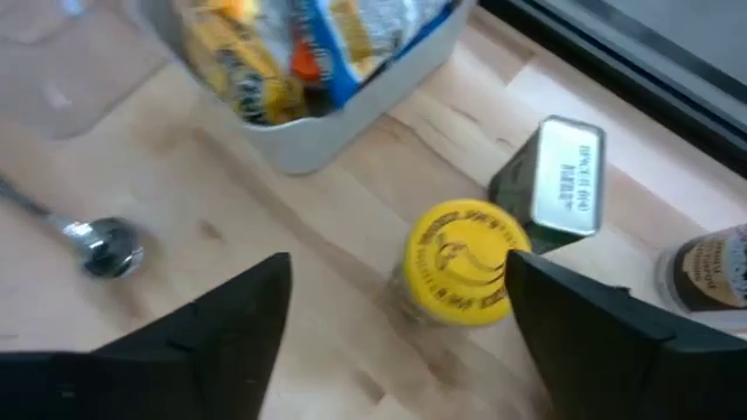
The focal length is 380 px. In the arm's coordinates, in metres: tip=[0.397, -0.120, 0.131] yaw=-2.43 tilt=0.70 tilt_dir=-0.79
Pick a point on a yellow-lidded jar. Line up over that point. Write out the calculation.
Yellow-lidded jar: at (459, 263)
Spot straight below the gripper: (405, 286)
Offset right in the image ≈ 0.019 m
Offset up in the image ≈ 0.009 m
Image right, in the arm's axes = (cos(yaw), sin(yaw)) = (cos(-2.43), sin(-2.43)) = (-0.757, -0.653)
Image up, in the arm's axes = (-sin(yaw), cos(yaw)) = (0.653, -0.757)
Move = offset right · image right + offset up · image up = 0.019 · (-0.757, -0.653) + 0.009 · (0.653, -0.757) = (-0.009, -0.019) m
Goal = tip + move = (0.397, -0.120) + (-0.009, -0.019) = (0.388, -0.139) m
Length of the move = √((-0.009)² + (-0.019)²) = 0.021 m
Lined up before moving (within 0.02 m)? 0.021 ≥ 0.02, so no
